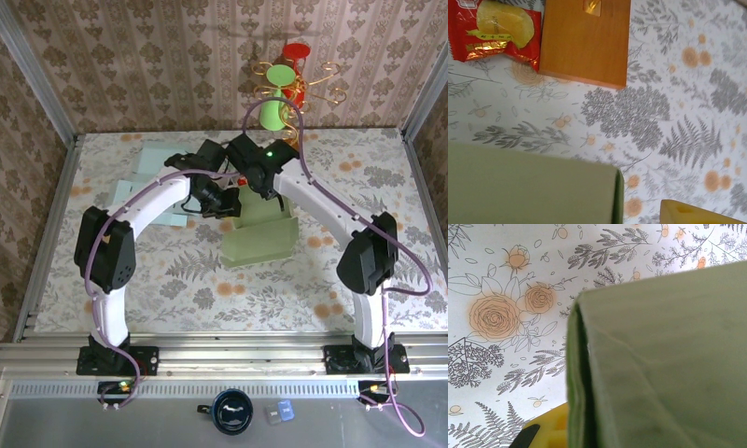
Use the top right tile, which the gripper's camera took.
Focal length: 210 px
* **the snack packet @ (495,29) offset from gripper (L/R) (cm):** left 14.1
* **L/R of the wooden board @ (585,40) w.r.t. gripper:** left
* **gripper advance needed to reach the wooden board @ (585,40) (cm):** 23.9
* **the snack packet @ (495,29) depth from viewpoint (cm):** 23.4
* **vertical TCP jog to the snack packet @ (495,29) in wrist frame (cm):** up 7.4
